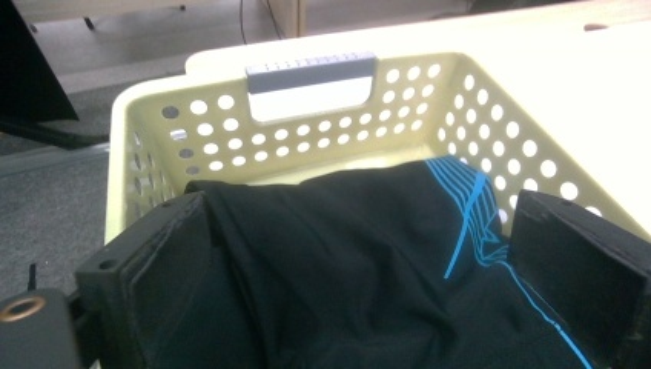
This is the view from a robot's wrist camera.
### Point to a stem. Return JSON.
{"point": null}

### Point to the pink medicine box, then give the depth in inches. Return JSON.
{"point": null, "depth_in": null}

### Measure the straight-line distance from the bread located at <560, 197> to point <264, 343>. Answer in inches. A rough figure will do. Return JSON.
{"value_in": null}

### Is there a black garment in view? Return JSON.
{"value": true}

